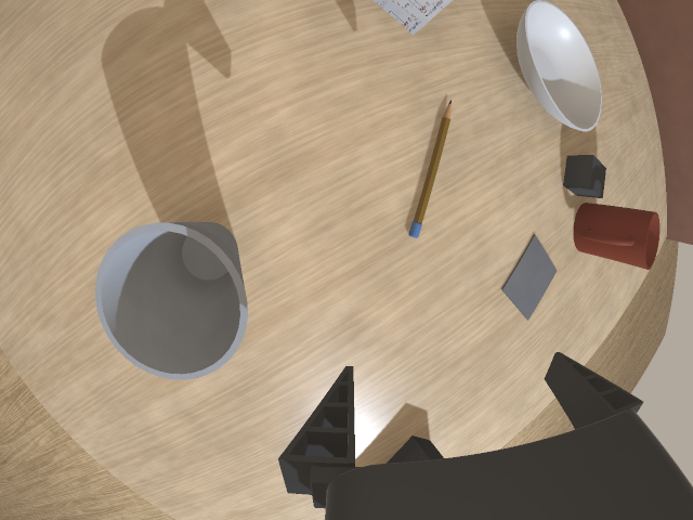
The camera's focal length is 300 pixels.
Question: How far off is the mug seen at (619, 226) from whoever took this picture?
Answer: 25.6 cm

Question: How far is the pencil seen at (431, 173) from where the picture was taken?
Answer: 23.7 cm

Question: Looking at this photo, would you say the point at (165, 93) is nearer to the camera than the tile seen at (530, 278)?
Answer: yes

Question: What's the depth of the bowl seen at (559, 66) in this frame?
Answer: 26.2 cm

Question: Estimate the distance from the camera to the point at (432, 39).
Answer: 21.9 cm

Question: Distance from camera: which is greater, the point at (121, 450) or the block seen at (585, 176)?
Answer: the block seen at (585, 176)

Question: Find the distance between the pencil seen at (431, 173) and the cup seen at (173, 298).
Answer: 21.3 cm

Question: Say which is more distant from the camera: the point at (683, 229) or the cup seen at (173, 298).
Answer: the point at (683, 229)

